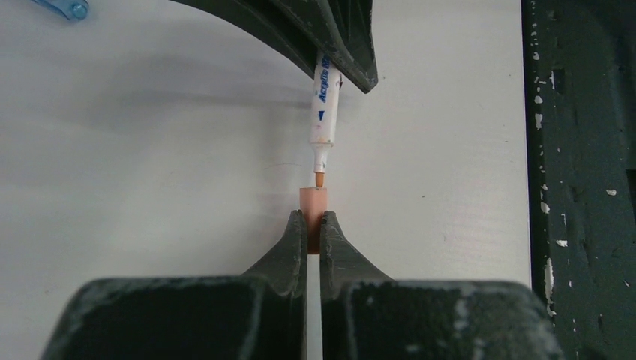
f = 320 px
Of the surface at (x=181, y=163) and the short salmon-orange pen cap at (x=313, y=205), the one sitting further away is the surface at (x=181, y=163).
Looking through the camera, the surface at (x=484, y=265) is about 15 centimeters away.
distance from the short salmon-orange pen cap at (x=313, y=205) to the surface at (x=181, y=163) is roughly 9 centimeters
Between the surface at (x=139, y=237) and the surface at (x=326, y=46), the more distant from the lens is the surface at (x=139, y=237).
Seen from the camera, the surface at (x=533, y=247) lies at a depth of 15 centimeters.
